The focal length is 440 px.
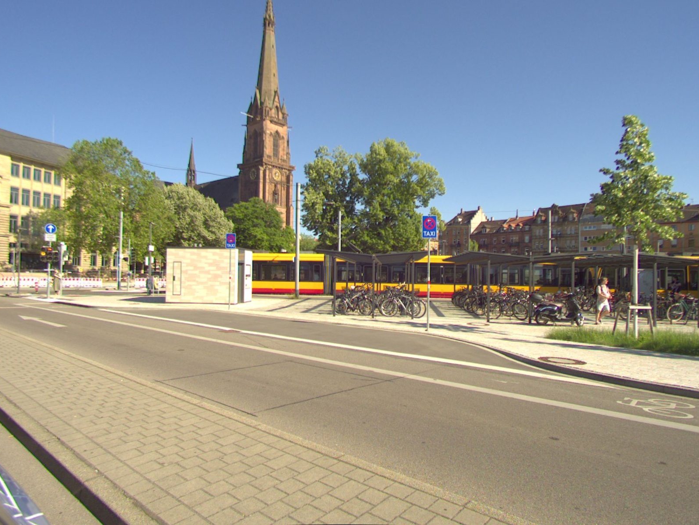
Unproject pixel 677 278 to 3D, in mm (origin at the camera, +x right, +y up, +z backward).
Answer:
(18613, -877, -24983)

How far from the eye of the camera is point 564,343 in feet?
36.0

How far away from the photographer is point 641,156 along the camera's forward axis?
11.4 metres

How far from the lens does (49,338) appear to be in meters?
9.83

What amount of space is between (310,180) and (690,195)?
184 feet

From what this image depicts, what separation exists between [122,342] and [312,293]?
932 inches

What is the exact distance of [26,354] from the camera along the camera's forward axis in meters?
7.14

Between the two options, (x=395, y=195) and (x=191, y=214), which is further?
(x=191, y=214)

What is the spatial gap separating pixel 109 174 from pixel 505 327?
218 feet

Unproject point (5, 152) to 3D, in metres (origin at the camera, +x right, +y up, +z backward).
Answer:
(-52.90, 16.34, -66.37)

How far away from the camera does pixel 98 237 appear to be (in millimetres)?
68153

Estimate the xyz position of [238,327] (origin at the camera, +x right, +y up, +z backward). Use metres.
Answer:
(-3.35, -1.90, -13.09)

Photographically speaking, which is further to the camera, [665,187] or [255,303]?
[255,303]

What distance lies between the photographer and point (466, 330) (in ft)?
43.5

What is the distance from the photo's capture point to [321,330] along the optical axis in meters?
12.4

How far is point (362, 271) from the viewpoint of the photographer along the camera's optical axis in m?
32.9

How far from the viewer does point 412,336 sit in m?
11.5

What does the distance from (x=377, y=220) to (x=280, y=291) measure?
30.9 metres

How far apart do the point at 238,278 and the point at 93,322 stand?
965 centimetres

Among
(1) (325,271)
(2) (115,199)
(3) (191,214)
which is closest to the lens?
(1) (325,271)

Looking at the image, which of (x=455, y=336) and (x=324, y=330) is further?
(x=324, y=330)

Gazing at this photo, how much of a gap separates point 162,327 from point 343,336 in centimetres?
576

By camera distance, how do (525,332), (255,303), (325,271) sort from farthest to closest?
(325,271), (255,303), (525,332)
